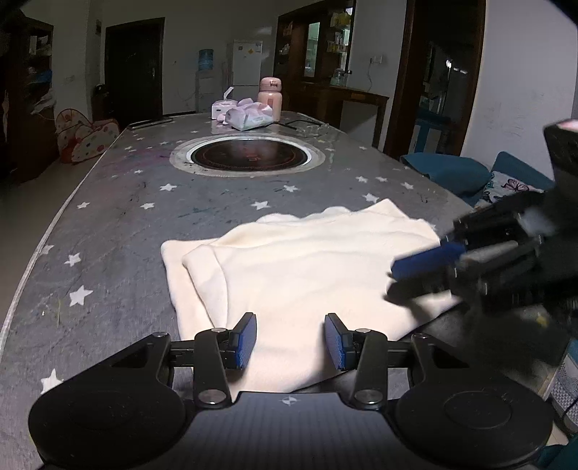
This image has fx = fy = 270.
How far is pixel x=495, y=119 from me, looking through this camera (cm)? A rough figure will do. 127 cm, roughly.
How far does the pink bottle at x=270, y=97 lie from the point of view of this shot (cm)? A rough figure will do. Roughly 72 cm.
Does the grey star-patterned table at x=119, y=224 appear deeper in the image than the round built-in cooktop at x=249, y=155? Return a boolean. False
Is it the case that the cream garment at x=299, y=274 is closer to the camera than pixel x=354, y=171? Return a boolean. True
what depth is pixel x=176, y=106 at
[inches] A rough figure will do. Pixel x=176, y=106 sits about 150 in away.
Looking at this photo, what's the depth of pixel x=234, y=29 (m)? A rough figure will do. It's roughly 3.29 m from the lens.
